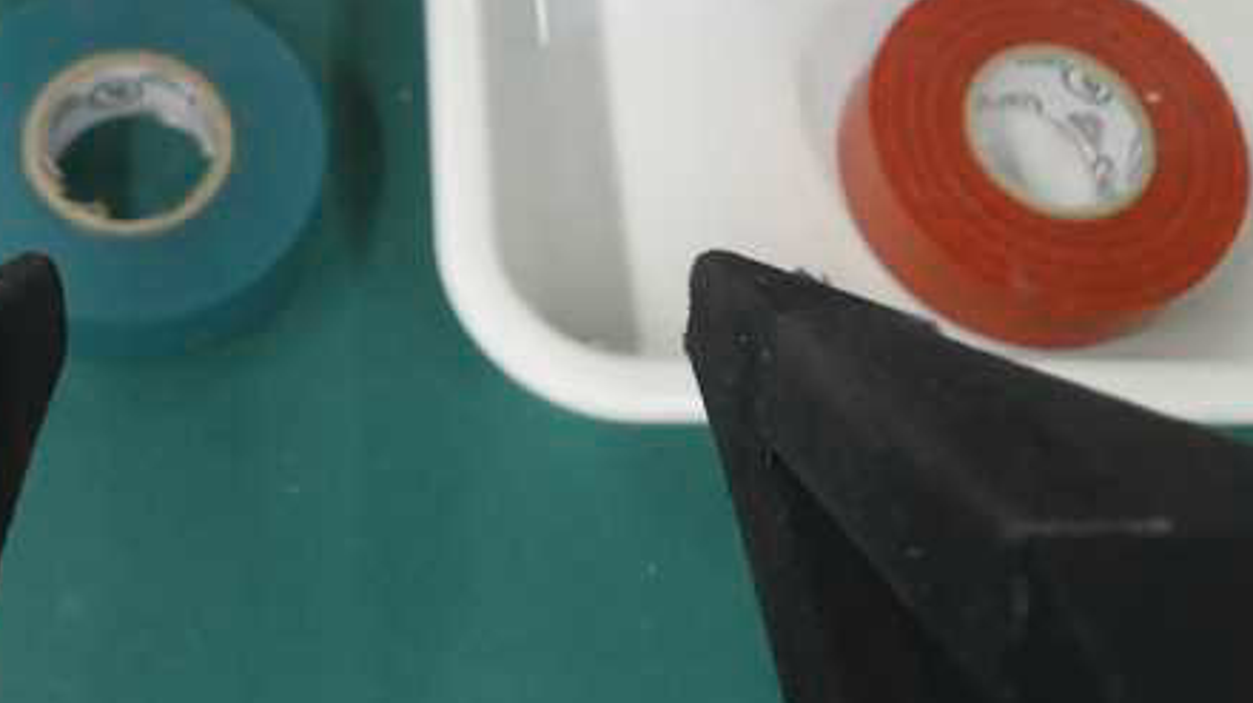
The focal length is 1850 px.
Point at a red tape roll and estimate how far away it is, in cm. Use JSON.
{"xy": [1043, 149], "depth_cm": 36.1}
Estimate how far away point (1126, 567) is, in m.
0.085
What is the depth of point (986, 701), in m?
0.096
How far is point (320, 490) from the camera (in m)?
0.322
